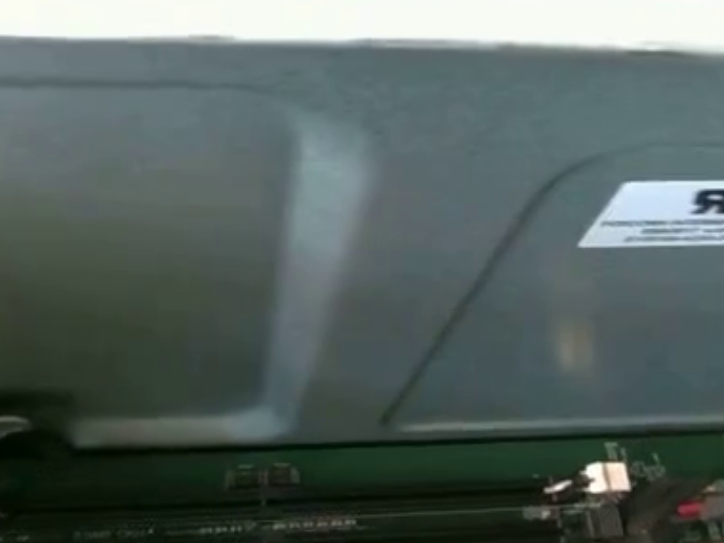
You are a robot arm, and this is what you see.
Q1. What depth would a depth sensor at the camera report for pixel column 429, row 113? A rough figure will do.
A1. About 3 inches

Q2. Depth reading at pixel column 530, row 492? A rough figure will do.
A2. About 7 inches

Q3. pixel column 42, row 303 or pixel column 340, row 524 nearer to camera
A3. Pixel column 42, row 303

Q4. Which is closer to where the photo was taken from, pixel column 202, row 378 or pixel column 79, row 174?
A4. Pixel column 79, row 174

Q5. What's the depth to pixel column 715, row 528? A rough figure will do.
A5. About 8 inches

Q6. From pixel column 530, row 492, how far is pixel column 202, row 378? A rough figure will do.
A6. About 3 inches

